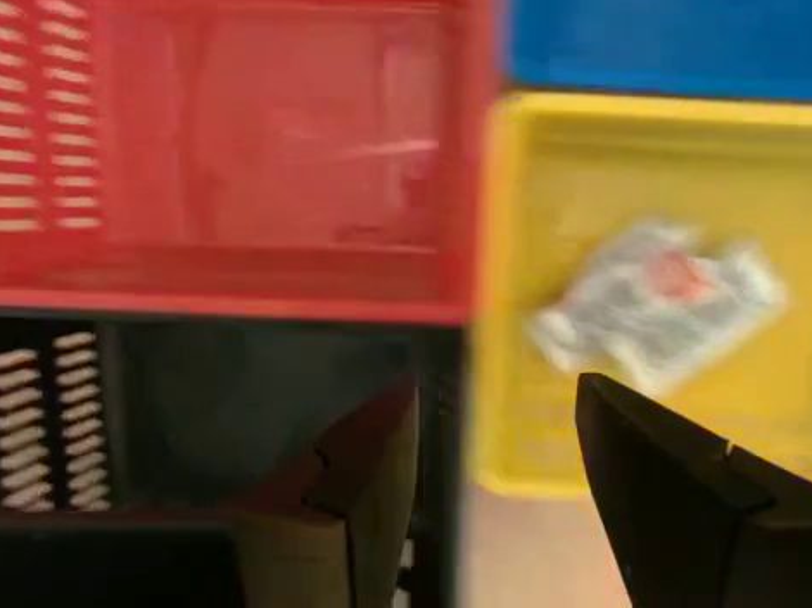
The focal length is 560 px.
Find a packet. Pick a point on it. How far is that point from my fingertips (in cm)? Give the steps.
Where the fingertips would meet: at (494, 394), depth ≈ 10.9 cm
Packet: at (657, 304), depth ≈ 19.2 cm
Forward = object depth − fingertip depth = 19.2 − 10.9 = 8.3 cm
Right of the fingertips ≈ 6.4 cm
Down from the fingertips ≈ -1.7 cm
Distance = √(forward² + right² + down²) = √(8.3² + 6.4² + (-1.7)²) = 10.6 cm
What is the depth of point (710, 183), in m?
0.199
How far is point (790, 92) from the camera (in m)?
0.142
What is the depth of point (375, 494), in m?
0.068
